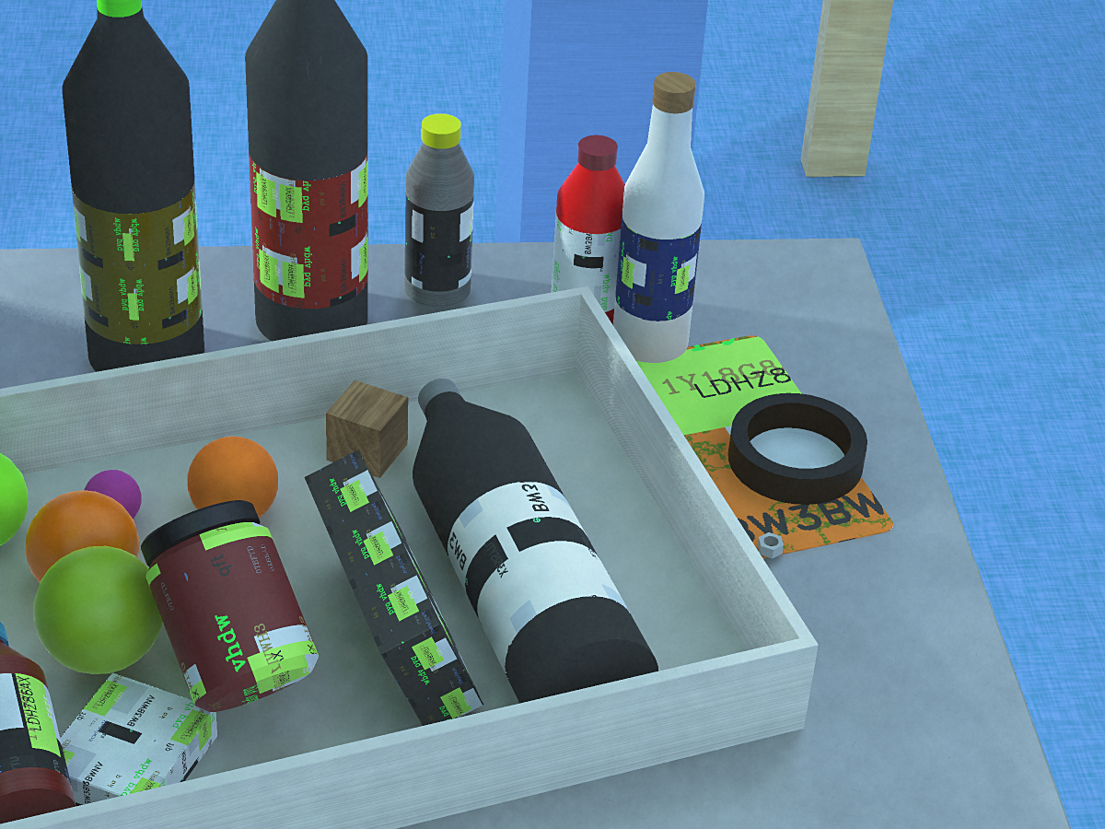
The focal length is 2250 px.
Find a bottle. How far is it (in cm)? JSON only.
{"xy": [589, 223], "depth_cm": 170.8}
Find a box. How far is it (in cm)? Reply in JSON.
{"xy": [392, 591], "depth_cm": 139.1}
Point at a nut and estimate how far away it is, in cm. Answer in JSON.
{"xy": [770, 541], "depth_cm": 157.7}
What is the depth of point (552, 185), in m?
2.859
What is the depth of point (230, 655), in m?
1.332
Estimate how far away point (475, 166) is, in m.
3.505
